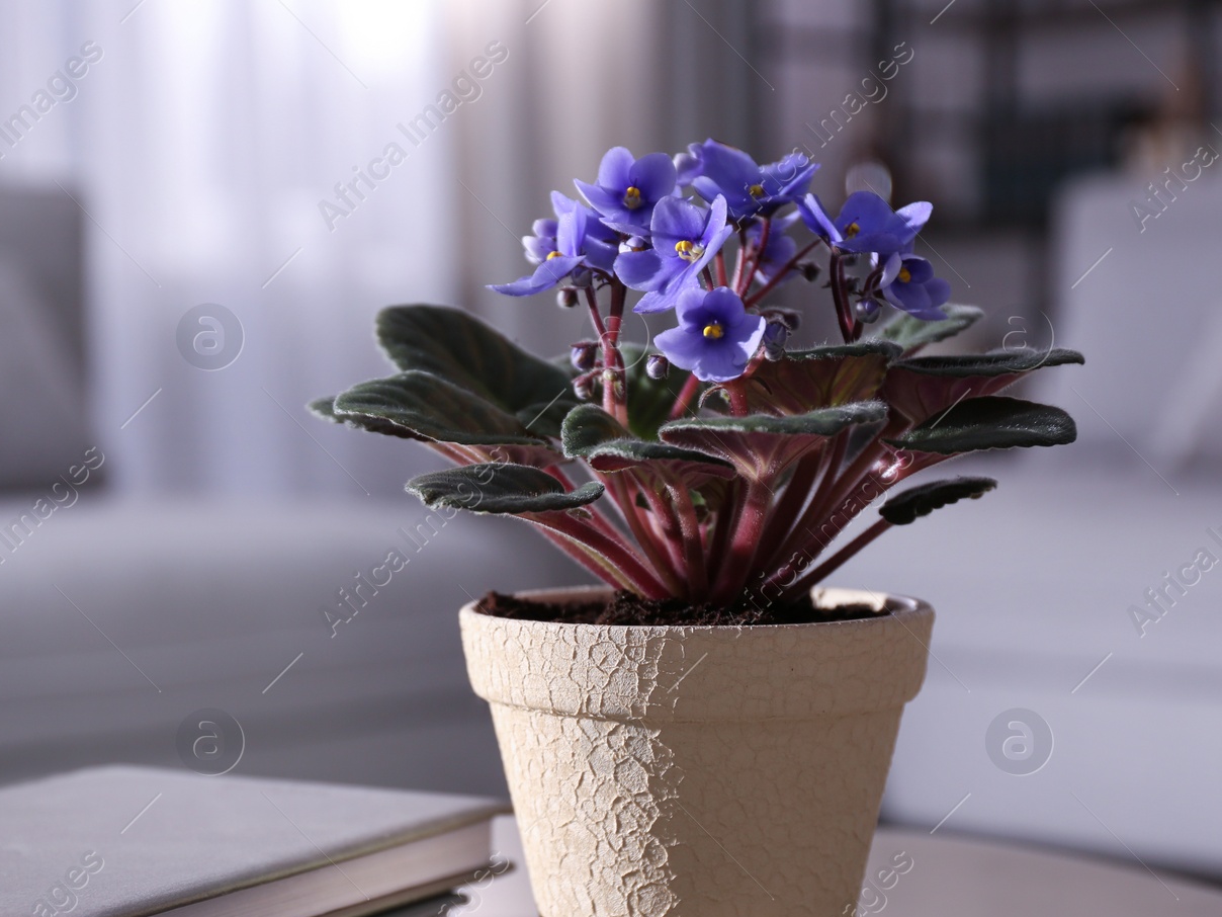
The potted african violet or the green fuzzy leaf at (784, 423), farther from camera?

The potted african violet.

